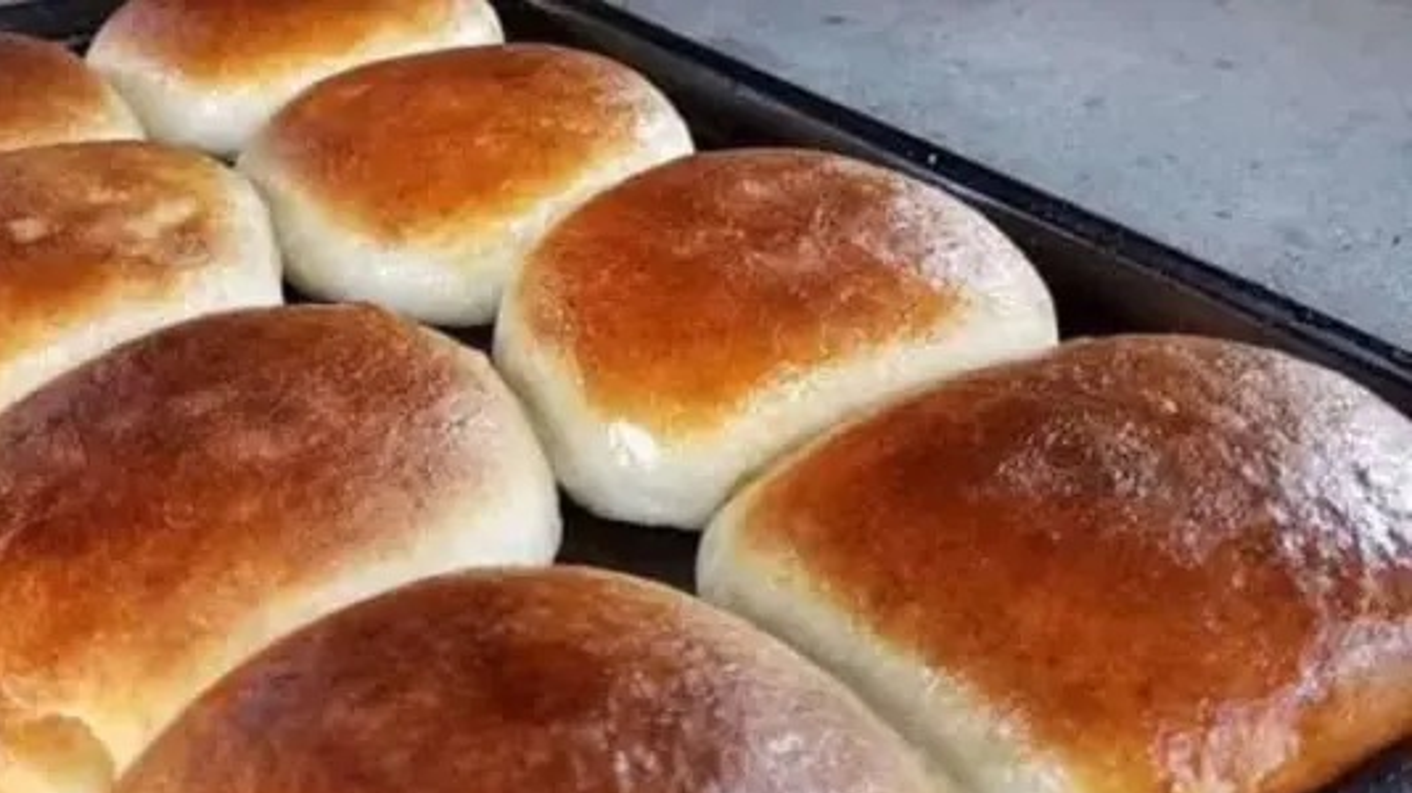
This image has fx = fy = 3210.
distance from camera to the baked bun at (749, 321)? Answer in centimeters. Answer in a sentence.
I'd estimate 61.4 cm.

